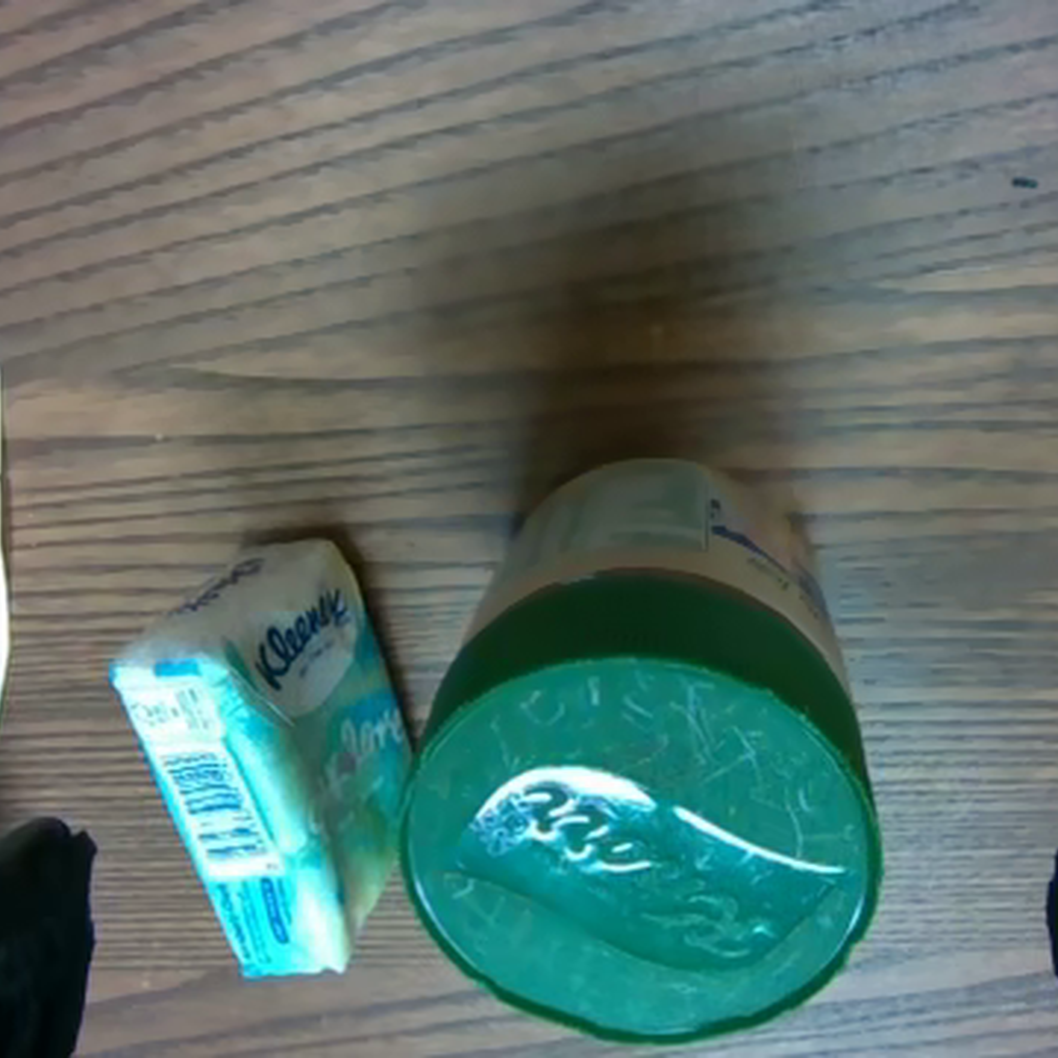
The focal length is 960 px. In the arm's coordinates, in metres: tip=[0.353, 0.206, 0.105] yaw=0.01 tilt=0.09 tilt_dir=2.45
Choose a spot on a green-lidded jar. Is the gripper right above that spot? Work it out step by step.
Green-lidded jar: pixel (639, 839)
Spot straight below the gripper: (607, 727)
Error right in the picture ≈ 0.004 m
Error up in the picture ≈ -0.017 m
Picture right, in the arm's axes = (cos(yaw), sin(yaw)) = (cos(0.01), sin(0.01)) = (1.000, 0.010)
Picture up, in the arm's axes = (-sin(yaw), cos(yaw)) = (-0.010, 1.000)
Move = error right × picture right + error up × picture up = 0.004 × (1.000, 0.010) + (-0.017) × (-0.010, 1.000) = (0.004, -0.017) m
New position = tip + move = (0.353, 0.206) + (0.004, -0.017) = (0.357, 0.189) m
Distance to move = √(0.004² + (-0.017)²) = 0.017 m
Lined up (within 0.02 m)? 0.017 < 0.02, so yes
